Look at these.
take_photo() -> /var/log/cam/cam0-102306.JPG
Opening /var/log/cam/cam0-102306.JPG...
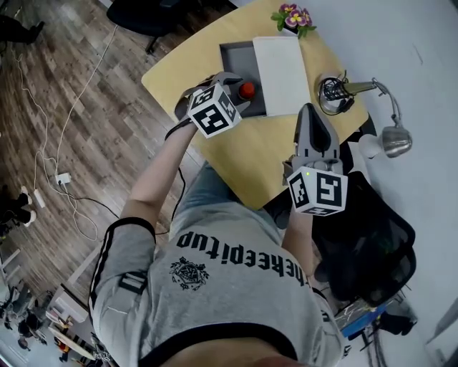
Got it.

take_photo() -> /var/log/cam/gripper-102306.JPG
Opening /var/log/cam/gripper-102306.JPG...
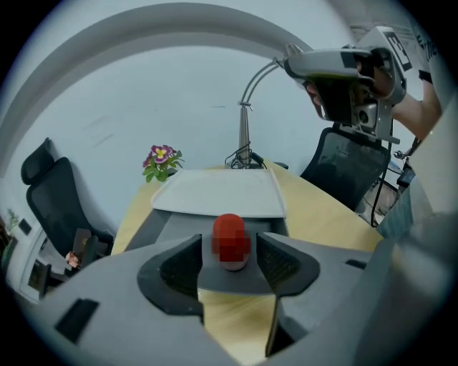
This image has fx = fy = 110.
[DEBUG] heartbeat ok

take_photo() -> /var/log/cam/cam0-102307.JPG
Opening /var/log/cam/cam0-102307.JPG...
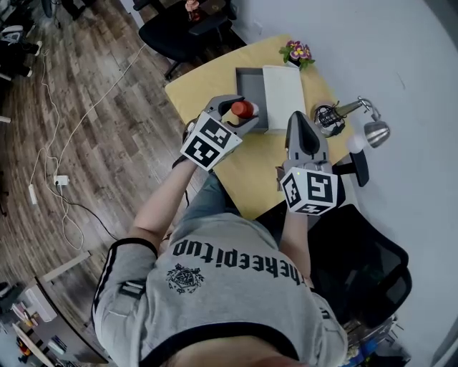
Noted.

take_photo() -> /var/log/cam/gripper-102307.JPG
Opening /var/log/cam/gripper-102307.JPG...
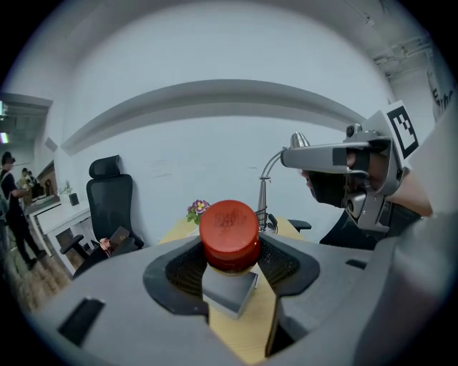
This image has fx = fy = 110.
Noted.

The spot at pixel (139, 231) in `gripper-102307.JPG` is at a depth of 803 mm.
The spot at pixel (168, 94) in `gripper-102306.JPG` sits 388 mm from the camera.
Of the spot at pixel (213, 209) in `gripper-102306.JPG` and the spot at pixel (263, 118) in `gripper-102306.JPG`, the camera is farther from the spot at pixel (263, 118) in `gripper-102306.JPG`.
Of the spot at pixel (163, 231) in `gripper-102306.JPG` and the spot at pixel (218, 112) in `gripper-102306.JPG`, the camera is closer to the spot at pixel (163, 231) in `gripper-102306.JPG`.
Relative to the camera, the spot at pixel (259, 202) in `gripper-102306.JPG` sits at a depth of 191 mm.
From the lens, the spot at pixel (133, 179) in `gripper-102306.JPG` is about 500 mm away.
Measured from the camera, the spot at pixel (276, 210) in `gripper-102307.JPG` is 778 mm away.
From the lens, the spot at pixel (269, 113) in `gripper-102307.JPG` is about 644 mm away.
